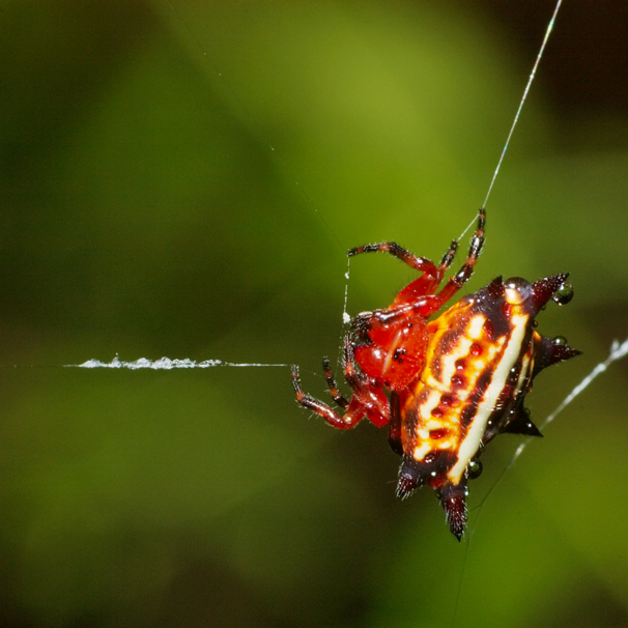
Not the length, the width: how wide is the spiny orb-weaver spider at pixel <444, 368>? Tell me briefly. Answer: I'd say 0.3 inches.
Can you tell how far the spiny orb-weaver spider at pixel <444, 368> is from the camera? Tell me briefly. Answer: Around 1.2 inches.
